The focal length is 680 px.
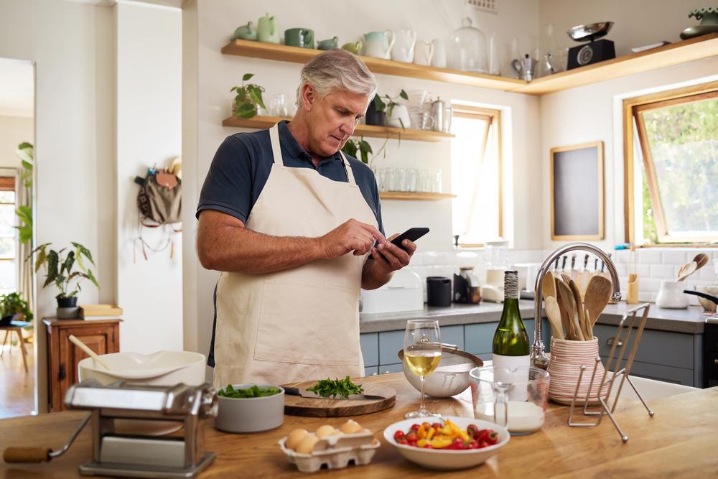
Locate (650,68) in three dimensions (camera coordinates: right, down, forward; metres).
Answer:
(1.86, -1.09, 4.29)

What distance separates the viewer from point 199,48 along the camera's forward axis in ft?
12.2

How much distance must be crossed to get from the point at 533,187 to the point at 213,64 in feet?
8.58

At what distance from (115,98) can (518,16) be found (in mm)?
3198

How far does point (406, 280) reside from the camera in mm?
3949

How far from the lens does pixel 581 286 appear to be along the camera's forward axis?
13.8 feet

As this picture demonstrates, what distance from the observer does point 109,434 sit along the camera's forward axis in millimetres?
1150

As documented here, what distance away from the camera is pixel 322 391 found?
158 cm

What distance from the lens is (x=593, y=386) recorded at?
1586mm

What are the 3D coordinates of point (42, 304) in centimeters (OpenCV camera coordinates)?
(-240, 49, 513)

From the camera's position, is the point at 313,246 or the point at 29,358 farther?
the point at 29,358

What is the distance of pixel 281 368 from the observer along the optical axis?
2.09 metres

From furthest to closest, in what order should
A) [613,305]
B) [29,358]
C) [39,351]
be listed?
1. [29,358]
2. [39,351]
3. [613,305]

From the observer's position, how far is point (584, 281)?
4199 millimetres

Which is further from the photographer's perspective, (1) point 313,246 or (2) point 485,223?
(2) point 485,223

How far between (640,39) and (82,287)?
4442mm

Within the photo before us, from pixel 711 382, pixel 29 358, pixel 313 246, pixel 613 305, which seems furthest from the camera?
pixel 29 358

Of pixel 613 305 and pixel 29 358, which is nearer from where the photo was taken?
pixel 613 305

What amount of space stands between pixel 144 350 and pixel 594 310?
15.7 feet

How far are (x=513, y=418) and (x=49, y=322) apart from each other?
14.0 ft

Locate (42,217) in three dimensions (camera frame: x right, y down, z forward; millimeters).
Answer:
(-2444, -172, 5207)

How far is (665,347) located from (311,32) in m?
2.60

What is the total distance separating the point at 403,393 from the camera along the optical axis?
1748 mm
